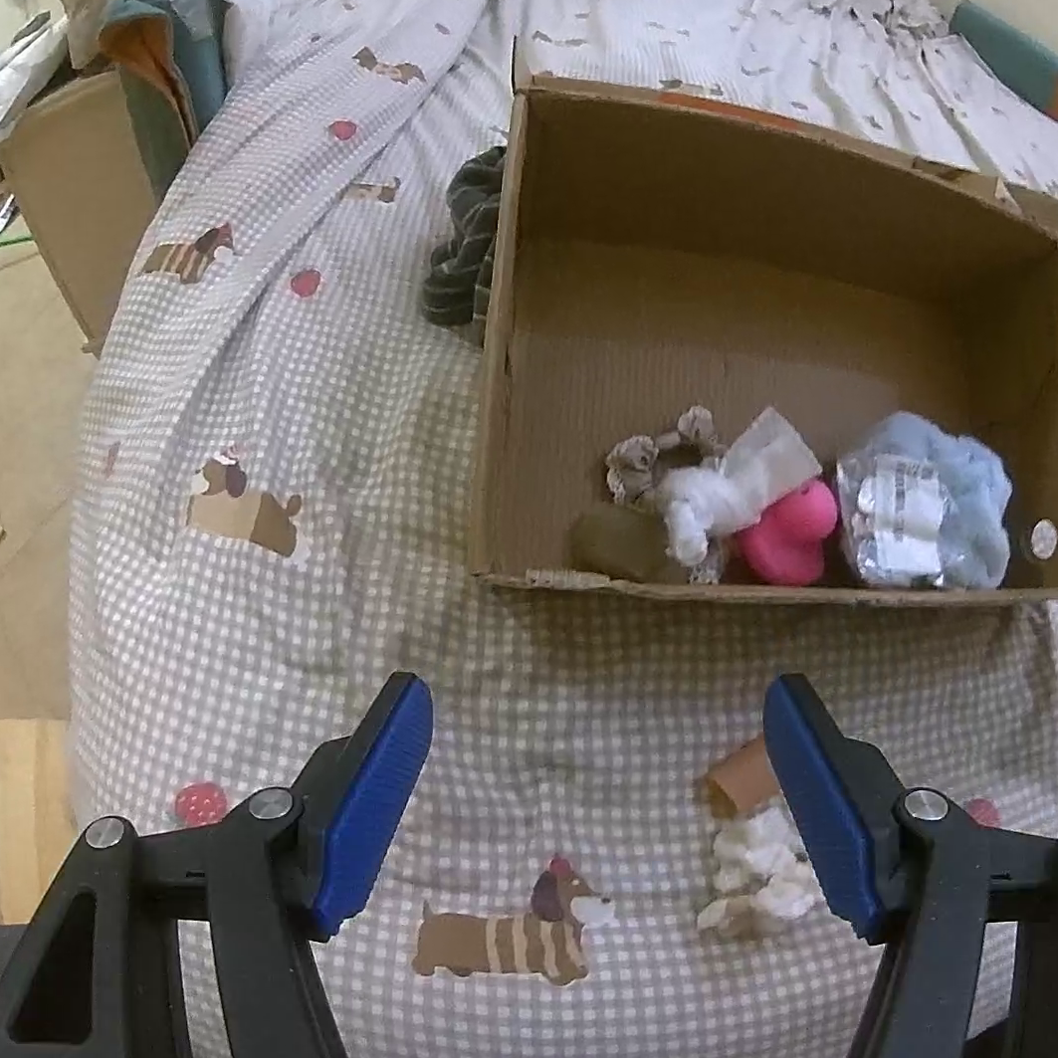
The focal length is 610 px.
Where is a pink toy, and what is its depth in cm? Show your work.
Position in the image: (783, 548)
Endpoints: (753, 570), (837, 513)
Apparent size = √((837 − 753)² + (570 − 513)²) = 102 px
Actual size ≈ 4.4 cm
Distance from the camera = focal length × actual size / apparent size = 610 × 4.4 / 102 = 26.3 cm
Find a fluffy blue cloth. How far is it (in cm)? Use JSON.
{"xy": [971, 473], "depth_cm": 24.7}
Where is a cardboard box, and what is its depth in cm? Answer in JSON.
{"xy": [734, 262], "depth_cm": 30.5}
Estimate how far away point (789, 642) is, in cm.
24.6
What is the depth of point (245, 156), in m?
0.35
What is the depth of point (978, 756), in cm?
23.5
